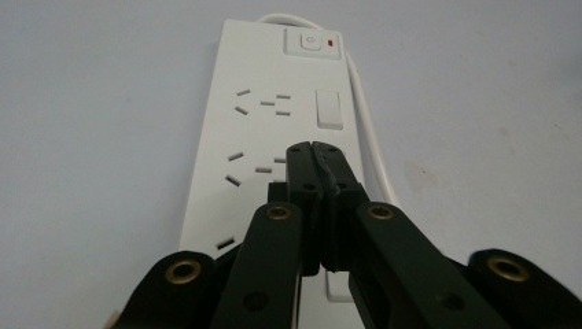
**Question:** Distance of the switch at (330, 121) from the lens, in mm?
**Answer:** 166 mm

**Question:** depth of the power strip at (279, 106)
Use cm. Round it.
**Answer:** 17 cm

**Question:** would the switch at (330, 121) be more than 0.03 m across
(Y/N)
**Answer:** N

